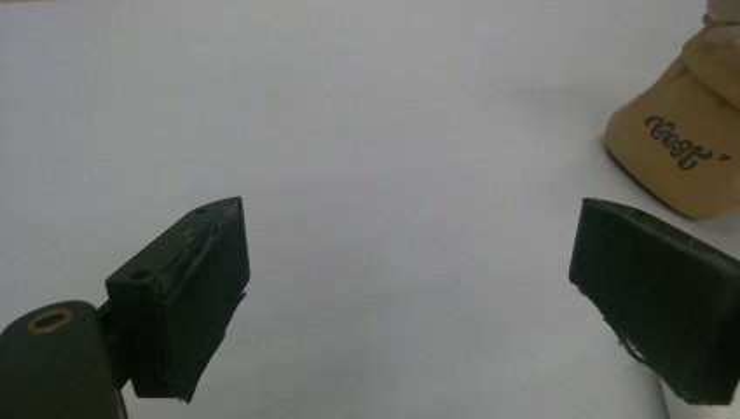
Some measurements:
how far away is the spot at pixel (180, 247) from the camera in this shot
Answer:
7.1 cm.
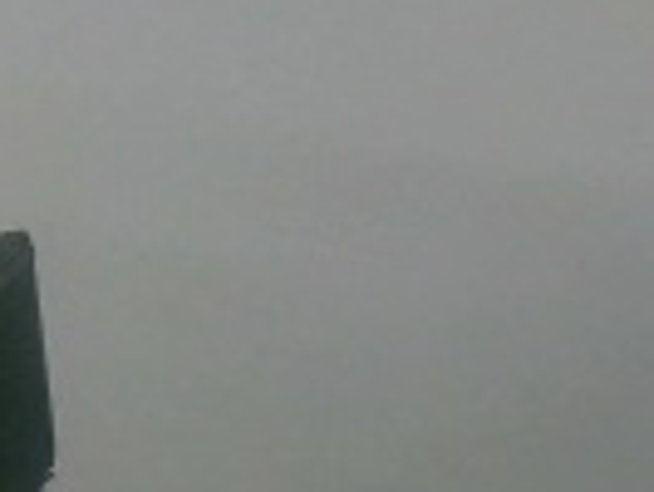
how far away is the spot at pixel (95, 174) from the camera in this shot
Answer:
18.8 cm.
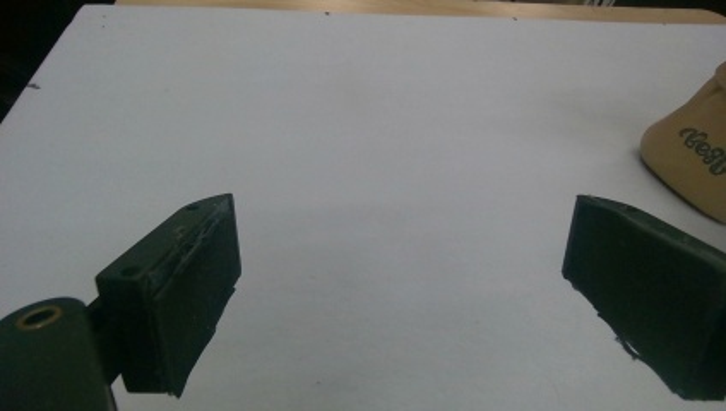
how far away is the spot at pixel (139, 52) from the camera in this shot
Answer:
26.6 cm.
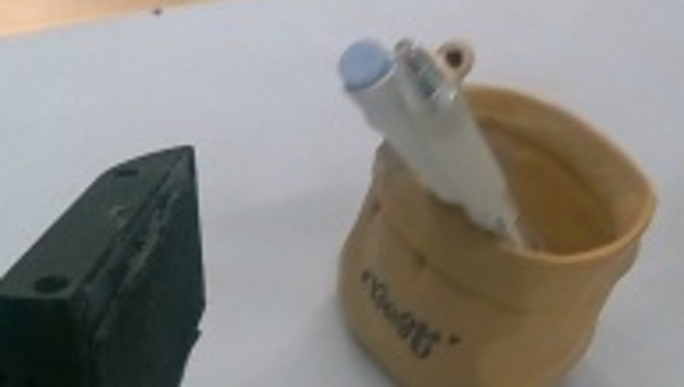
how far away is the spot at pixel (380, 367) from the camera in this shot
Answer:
25.2 cm.
